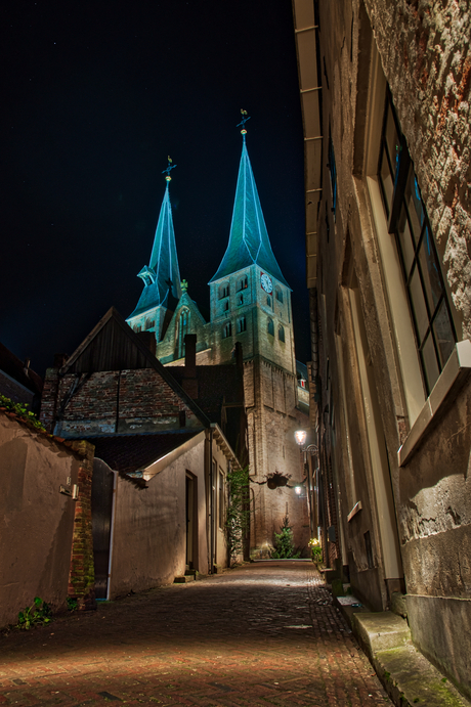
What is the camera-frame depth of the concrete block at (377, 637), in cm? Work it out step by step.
Opposite edges: (352, 628), (409, 628)
True span across the line of sight ≈ 34.7 cm
Span in the image = 409 − 352 = 57 px
Focal length ≈ 470 px
Depth = focal length × true span ÷ span in the image = 470 × 34.7 ÷ 57 = 286.1 cm
